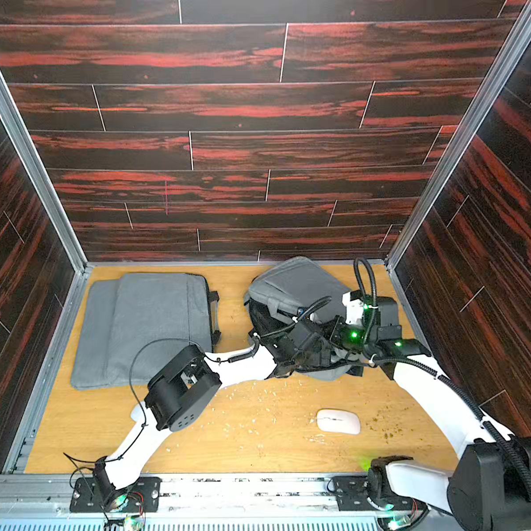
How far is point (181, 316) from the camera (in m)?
0.997
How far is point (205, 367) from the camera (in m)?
0.568
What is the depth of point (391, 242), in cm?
118.7
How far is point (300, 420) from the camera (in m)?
0.868
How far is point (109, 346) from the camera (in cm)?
94.6
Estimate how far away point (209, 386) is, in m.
0.526
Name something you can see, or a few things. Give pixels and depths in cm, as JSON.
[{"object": "right white pink computer mouse", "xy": [341, 421], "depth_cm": 83.9}, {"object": "aluminium front rail", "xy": [304, 498], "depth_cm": 75.9}]
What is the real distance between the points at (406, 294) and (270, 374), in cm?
77.8
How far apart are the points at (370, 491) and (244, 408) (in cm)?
34.2
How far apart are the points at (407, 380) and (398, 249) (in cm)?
75.4
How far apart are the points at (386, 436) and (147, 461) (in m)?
0.605
